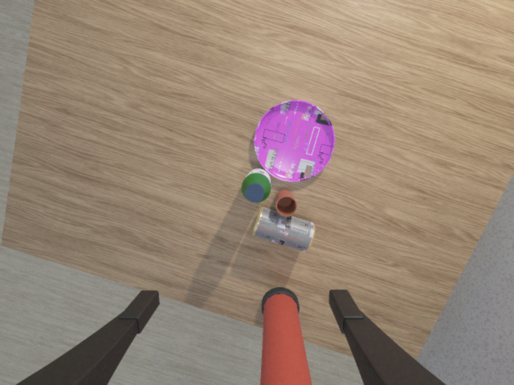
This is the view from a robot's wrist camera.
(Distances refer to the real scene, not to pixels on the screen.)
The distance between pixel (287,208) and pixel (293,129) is 0.170 meters.
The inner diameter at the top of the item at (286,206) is 0.037 meters.
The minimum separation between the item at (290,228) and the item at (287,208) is 0.005 meters.
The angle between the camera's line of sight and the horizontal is 79 deg.
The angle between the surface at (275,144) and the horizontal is 0 deg.
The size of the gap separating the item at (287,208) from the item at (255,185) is 0.024 meters.
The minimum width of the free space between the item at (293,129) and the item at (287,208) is 0.021 meters.
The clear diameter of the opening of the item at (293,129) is 0.163 meters.
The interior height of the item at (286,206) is 0.069 meters.
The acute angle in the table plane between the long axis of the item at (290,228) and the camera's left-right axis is 18 deg.
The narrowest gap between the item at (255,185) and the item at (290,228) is 0.028 meters.
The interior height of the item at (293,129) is 0.011 meters.
